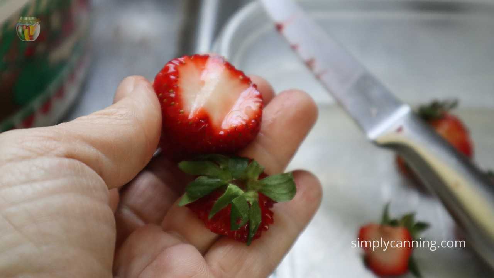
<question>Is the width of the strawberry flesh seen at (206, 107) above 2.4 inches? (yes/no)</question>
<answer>No</answer>
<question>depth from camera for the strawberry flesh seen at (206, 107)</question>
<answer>Looks like 8.7 inches.</answer>
